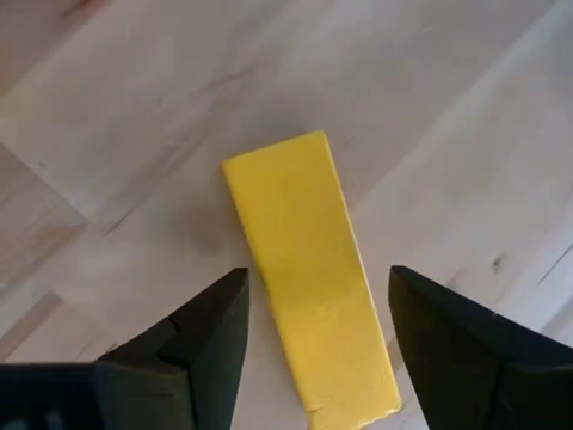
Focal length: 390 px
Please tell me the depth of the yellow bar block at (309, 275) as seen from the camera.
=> 110 mm
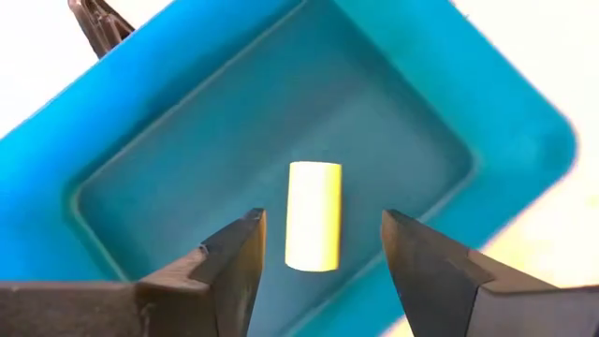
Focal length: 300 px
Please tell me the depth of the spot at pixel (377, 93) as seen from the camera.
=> 209 mm
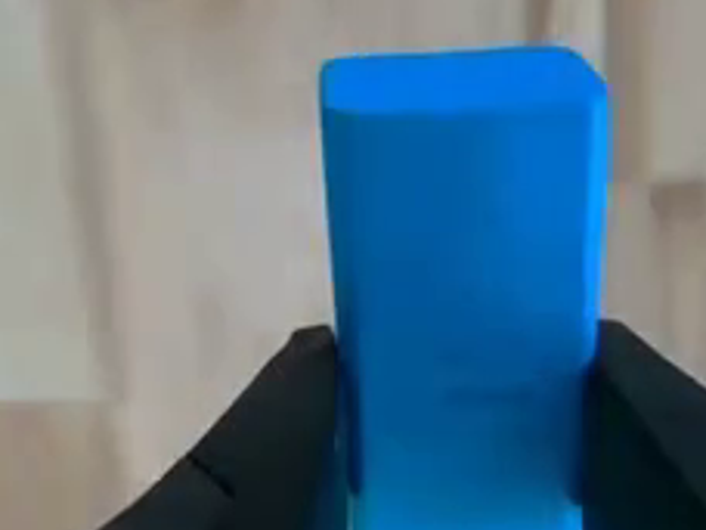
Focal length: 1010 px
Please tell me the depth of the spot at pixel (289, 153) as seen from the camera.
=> 181 mm
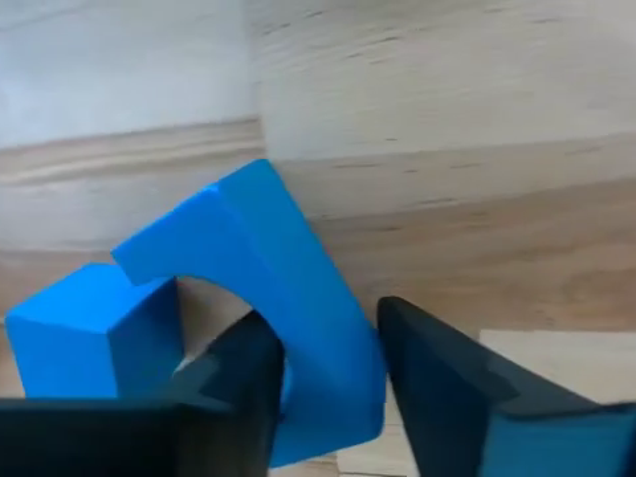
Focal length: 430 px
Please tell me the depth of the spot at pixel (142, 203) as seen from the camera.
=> 112 mm
